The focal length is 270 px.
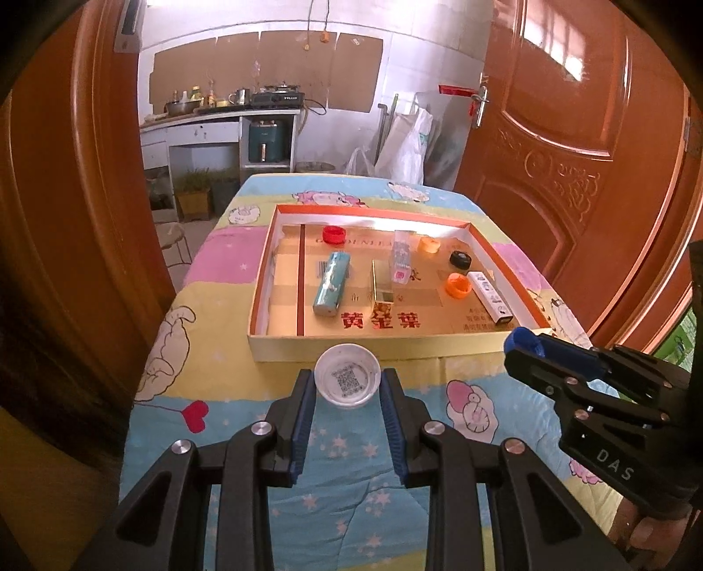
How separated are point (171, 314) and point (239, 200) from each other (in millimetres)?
285

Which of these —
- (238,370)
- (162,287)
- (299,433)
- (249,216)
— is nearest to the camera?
(299,433)

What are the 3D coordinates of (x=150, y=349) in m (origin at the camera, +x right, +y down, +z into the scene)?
(-0.181, 0.039, 0.195)

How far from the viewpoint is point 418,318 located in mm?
260

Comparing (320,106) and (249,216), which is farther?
(320,106)

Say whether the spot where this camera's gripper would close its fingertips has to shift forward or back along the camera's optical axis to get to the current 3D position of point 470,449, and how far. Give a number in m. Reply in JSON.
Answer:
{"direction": "back", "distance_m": 0.064}

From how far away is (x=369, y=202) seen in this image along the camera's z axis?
0.46 metres

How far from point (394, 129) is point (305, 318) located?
159.0cm

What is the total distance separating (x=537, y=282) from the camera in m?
0.36

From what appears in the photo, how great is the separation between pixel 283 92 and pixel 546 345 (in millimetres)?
1672

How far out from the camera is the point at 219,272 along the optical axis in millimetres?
271

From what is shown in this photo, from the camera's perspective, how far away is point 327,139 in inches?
67.92

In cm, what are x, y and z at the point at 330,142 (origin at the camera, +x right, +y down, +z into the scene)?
(-14.1, -123.1, 174.8)

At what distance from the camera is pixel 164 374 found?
174mm

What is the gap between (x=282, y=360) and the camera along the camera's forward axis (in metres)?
0.20

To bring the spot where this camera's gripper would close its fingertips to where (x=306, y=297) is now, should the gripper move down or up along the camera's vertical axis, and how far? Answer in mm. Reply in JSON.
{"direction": "up", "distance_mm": 44}

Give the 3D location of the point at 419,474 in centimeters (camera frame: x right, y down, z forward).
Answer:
(1.9, 4.6, 6.2)

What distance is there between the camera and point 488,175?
809 mm

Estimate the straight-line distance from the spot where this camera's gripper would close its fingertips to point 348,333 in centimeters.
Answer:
10.7

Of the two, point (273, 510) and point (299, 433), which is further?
point (273, 510)

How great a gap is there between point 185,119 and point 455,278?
5.572ft

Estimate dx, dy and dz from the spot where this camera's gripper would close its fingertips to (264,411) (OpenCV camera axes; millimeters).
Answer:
(-60, 39, 44)

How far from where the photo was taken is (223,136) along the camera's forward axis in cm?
123.1

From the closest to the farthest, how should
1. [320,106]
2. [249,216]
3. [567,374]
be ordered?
[567,374]
[249,216]
[320,106]

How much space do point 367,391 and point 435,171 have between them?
1.72 metres

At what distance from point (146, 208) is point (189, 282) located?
9.7 centimetres

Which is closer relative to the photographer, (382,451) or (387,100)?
(382,451)
